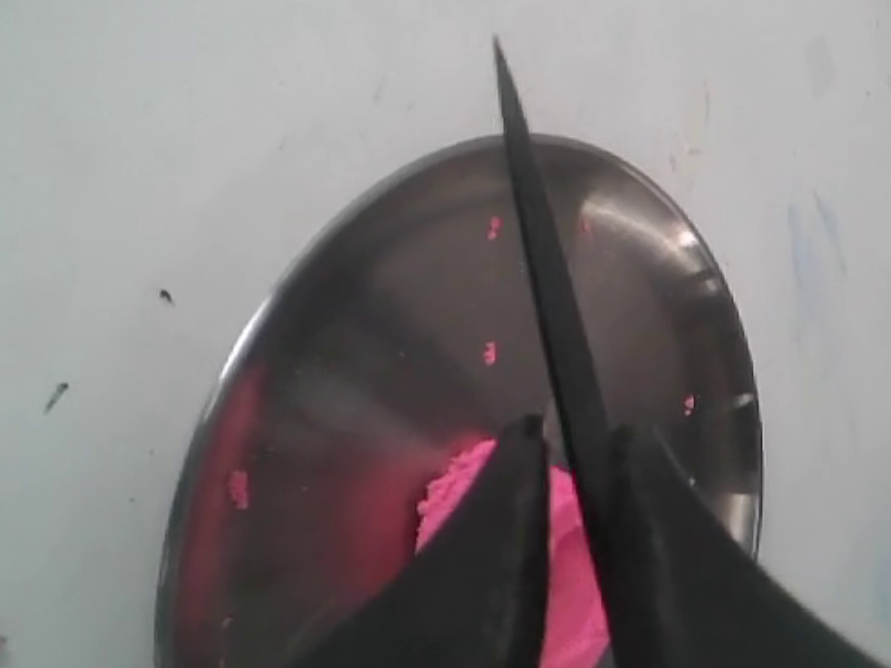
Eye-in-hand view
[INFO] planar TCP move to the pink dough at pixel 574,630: left 0.0 cm; down 13.3 cm
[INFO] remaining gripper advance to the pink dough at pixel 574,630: 11.6 cm
